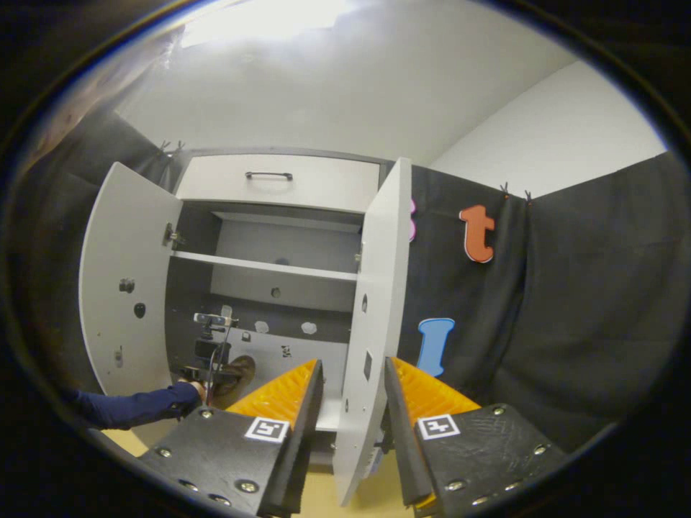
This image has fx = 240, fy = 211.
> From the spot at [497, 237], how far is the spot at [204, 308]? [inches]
It's about 48.9 in.
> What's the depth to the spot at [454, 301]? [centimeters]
The depth is 81.8 cm.
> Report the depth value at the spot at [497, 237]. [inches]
The spot at [497, 237] sits about 35.2 in away.
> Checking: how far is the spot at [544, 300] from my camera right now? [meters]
Estimated at 0.732 m.
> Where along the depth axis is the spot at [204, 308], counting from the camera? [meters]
I'd estimate 0.675 m.
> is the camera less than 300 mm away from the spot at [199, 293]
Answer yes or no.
no
